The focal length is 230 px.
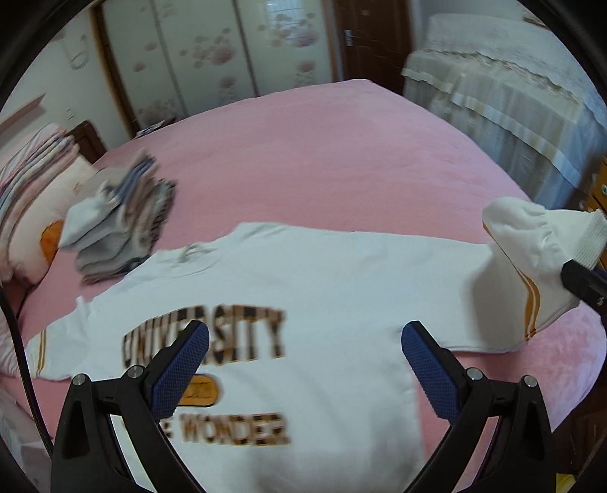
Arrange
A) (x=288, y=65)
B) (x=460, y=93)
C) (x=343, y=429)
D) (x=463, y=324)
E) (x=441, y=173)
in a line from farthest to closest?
(x=288, y=65) → (x=460, y=93) → (x=441, y=173) → (x=463, y=324) → (x=343, y=429)

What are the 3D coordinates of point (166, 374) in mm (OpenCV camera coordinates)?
(-51, 44, 69)

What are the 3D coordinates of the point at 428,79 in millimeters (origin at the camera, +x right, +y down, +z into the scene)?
(862, -1211, 1055)

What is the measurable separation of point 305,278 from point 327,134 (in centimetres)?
46.6

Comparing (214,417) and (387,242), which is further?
(387,242)

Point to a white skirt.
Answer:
(511, 113)

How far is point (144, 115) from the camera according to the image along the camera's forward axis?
160.5 centimetres

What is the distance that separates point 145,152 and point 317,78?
1857mm

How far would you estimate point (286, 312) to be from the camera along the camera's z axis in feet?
0.885

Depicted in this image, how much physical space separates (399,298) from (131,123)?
2.712 m

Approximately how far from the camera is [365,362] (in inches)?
8.52

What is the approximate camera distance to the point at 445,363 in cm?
7.3

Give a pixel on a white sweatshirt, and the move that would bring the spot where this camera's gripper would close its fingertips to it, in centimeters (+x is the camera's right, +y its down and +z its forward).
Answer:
(303, 280), offset (0.2, -0.6, 16.3)

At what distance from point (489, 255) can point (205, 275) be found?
0.426m

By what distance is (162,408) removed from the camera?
0.201 ft

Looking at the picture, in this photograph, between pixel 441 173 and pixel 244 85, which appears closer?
pixel 441 173

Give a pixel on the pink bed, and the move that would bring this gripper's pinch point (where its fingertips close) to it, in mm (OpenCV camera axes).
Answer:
(323, 151), offset (50, -286, 381)

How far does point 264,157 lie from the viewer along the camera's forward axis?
54.5 cm

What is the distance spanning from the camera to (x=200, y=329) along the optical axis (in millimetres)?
103

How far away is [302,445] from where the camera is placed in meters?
0.174
